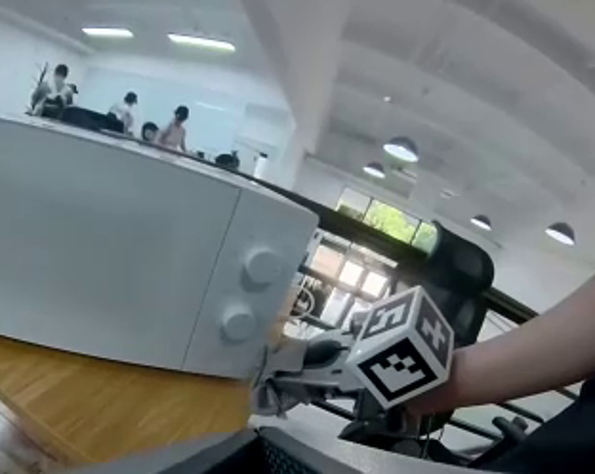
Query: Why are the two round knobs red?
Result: They aren't red; the two round knobs are white, like the panel they're on.
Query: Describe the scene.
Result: This is a tilted view of a bright, open indoor space with hanging lamps and windows. A large white appliance-like object with two round knobs fills the left side, and an arm reaches in from the right near a cube with black-and-white markers. Several people are in the background at the upper left.
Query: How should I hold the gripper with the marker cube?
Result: Hold it by its handle and keep your fingers off the cube's printed faces so the markers stay visible.
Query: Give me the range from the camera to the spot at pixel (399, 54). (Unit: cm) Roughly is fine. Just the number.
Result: 342
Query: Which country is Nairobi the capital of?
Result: Kenya
